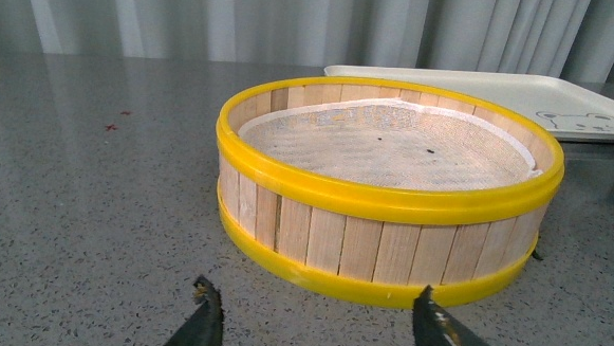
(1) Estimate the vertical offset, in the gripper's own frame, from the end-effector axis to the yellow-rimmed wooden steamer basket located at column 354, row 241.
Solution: down: 4.0 centimetres
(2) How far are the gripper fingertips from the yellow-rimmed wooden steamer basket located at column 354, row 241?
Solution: 10.6 centimetres
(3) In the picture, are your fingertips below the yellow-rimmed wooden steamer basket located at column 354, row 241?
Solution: yes
